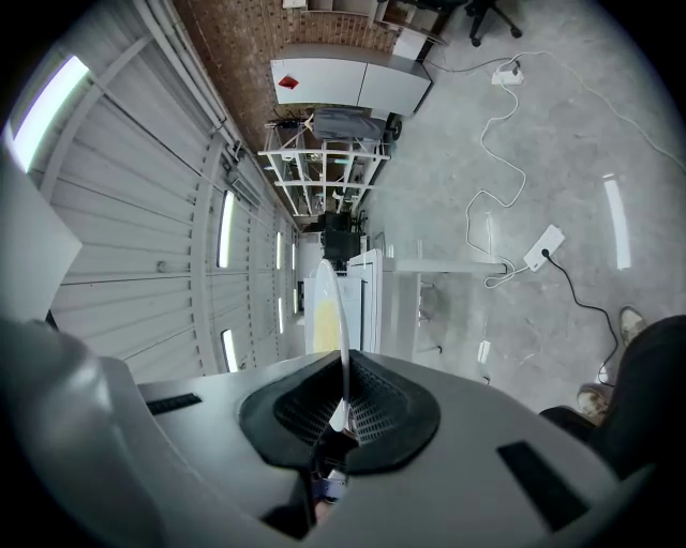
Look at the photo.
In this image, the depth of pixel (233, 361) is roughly 7.0 feet.
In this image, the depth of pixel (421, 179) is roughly 4.6 feet.
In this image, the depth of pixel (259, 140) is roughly 7.4 feet.
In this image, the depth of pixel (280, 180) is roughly 8.9 feet.
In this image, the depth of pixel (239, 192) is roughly 8.8 feet.
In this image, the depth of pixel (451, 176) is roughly 3.3 feet.
